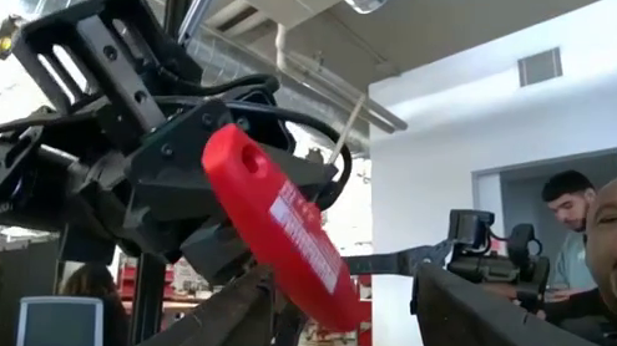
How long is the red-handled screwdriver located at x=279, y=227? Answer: about 7.4 cm
